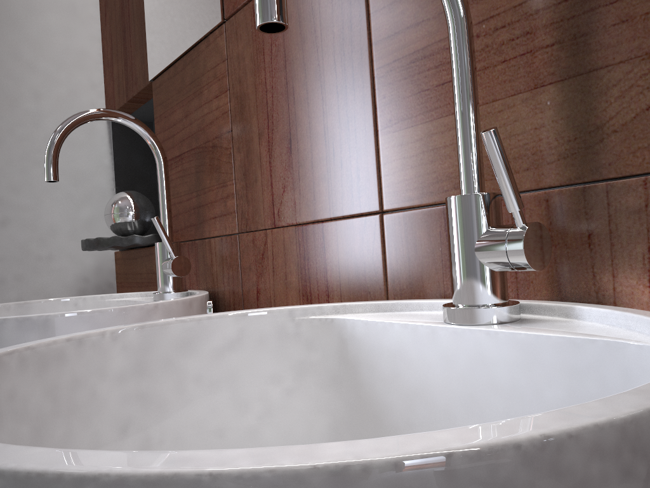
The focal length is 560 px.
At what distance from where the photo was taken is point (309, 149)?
68cm

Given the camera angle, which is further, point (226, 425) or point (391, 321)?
point (226, 425)

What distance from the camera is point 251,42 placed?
0.78m

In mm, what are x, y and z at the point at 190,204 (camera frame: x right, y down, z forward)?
(-232, -67, 971)

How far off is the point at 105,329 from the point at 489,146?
12.5 inches

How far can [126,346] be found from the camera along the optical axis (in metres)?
0.45

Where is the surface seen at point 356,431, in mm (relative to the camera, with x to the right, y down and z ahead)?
(28, 167, 501)

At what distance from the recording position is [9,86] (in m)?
1.23

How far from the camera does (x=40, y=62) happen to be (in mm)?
1269

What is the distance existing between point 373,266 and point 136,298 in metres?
0.59

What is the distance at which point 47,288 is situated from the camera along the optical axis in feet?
4.11

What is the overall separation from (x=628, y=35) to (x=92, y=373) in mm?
451

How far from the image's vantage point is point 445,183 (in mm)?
512

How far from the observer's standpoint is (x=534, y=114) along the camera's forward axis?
439mm

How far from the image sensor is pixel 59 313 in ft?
2.14

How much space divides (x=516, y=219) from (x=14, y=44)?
4.11ft

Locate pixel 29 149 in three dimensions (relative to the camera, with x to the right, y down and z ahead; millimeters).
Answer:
(-654, -210, 1246)

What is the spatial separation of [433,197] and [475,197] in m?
0.12

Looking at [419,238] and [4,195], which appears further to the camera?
[4,195]

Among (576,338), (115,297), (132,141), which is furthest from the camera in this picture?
(132,141)

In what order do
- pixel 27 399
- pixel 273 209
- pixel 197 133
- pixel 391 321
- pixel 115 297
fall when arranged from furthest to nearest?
pixel 115 297 > pixel 197 133 > pixel 273 209 > pixel 391 321 > pixel 27 399

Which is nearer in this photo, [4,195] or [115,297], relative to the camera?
[115,297]

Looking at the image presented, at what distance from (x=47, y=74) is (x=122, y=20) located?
221 mm
